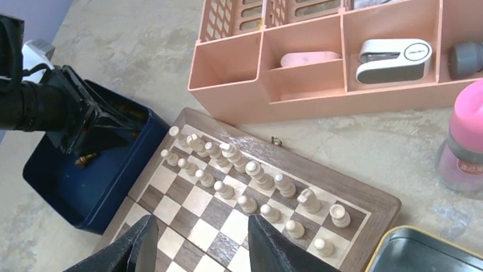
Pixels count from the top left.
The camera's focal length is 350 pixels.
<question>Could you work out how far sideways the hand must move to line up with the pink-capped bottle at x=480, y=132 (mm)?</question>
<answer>Right 178 mm</answer>
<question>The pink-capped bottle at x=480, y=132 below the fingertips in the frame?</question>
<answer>No</answer>
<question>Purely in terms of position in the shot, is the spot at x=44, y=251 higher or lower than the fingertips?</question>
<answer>Lower</answer>
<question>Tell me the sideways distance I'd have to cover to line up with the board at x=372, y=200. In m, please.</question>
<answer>Right 0.158 m</answer>
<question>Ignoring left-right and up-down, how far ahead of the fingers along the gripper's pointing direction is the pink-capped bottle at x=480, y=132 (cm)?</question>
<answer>8.3 cm</answer>
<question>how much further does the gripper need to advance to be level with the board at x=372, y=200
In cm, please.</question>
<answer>11.1 cm</answer>
